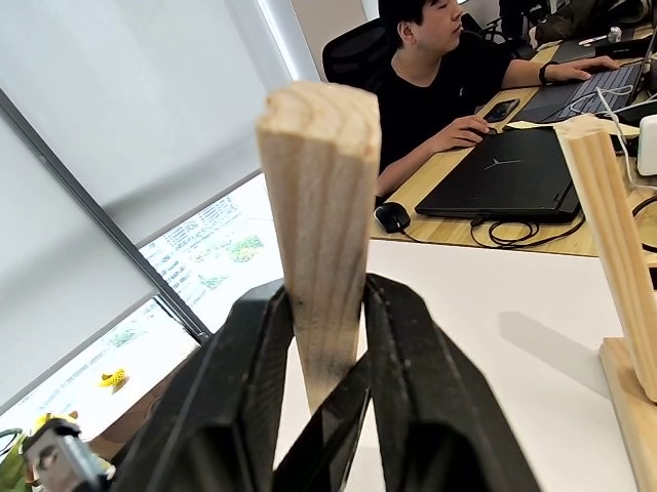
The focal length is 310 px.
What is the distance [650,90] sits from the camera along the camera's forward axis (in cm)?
65.7

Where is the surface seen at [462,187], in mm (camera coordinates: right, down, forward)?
(271, -156, 628)

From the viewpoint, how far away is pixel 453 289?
43.9 centimetres

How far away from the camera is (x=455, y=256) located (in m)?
0.494

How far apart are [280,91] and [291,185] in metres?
0.022

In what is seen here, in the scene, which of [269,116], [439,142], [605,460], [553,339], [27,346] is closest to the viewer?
[269,116]

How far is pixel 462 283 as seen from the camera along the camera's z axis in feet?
1.456

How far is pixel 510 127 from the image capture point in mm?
787

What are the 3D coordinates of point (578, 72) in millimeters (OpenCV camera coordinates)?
(708, -544, 872)

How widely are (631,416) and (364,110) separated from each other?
30.9 centimetres

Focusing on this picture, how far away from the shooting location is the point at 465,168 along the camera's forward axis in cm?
68.9

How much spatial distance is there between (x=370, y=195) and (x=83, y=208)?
1394mm

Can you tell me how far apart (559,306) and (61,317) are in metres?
1.448

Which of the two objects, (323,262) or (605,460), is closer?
(323,262)

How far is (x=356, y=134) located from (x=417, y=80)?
1065 mm

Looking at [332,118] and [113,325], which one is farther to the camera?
[113,325]

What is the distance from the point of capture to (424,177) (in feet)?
2.617

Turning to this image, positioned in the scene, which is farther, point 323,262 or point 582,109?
point 582,109

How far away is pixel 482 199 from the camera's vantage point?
562 mm

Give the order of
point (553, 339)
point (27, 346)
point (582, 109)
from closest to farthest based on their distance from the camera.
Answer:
point (553, 339), point (582, 109), point (27, 346)

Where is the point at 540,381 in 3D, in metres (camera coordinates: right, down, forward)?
(0.205, 0.113, 0.300)

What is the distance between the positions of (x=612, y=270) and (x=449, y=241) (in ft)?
1.138

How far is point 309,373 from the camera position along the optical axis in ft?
0.352
